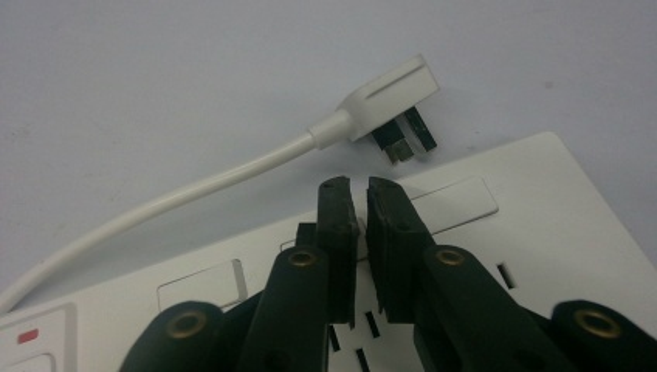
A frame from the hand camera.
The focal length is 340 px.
1. Camera-wise, the surface at [25, 115] or the red-marked switch at [27, 338], which is closer?
The nearer one is the red-marked switch at [27, 338].
2. Work out how far the power strip at [543, 202] is from the camera's viewpoint. [m]
Around 0.111 m.
3. depth of the plug at [388, 96]
[m]
The camera is 0.123 m from the plug at [388, 96].
4. Determine the distance from the red-marked switch at [27, 338] to the plug at [388, 96]. [m]
Around 0.147 m, point to point.
5. Which one is less deep in the scene, the surface at [377, 343] or the surface at [344, 148]?
The surface at [377, 343] is closer.
6. From the camera, how far is the surface at [361, 343]? [m]
0.100 m, roughly.
7. If you measured straight from the power strip at [543, 202] to the surface at [98, 76] with a ruler, what would you get? [m]
~0.230 m
8. From this vantage point, how far off is the surface at [540, 234]? [m]
About 0.107 m.
